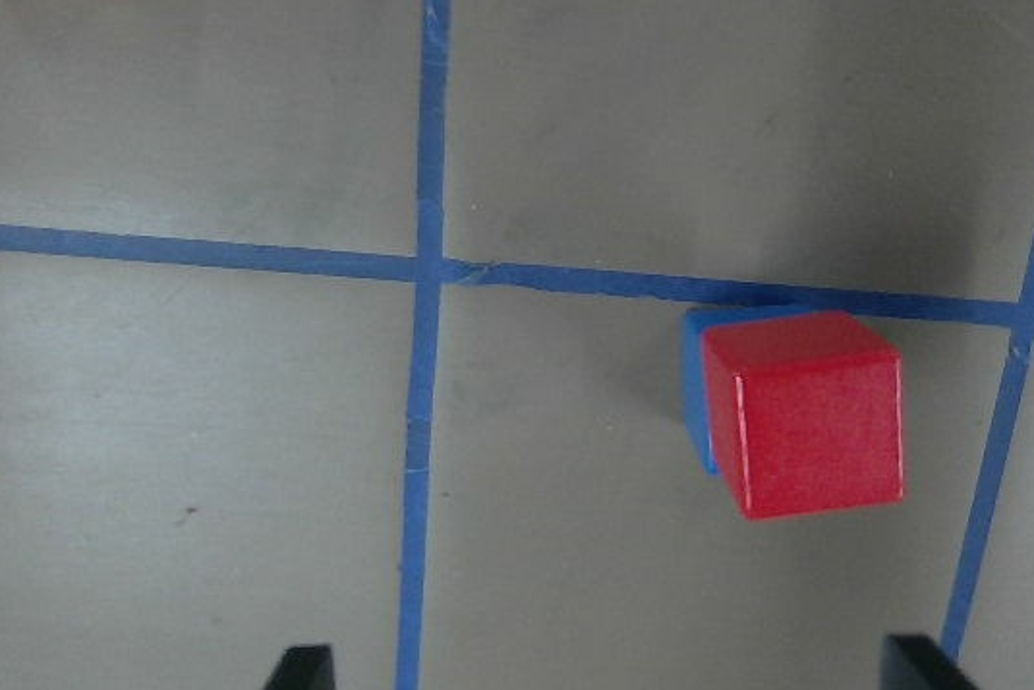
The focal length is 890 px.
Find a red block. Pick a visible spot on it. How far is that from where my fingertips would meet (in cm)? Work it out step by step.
Where the fingertips would meet: at (603, 666), depth ~ 16.0 cm
Red block: at (804, 389), depth ~ 26.1 cm
Ahead = object depth - fingertip depth = 26.1 - 16.0 = 10.1 cm
Right of the fingertips ~ 6.6 cm
Down from the fingertips ~ -4.3 cm
Straight-line distance = sqrt(ahead**2 + right**2 + down**2) = sqrt(10.1**2 + 6.6**2 + (-4.3)**2) = 12.8 cm
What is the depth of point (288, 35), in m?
0.323
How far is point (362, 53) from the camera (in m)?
0.325
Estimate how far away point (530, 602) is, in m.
0.386
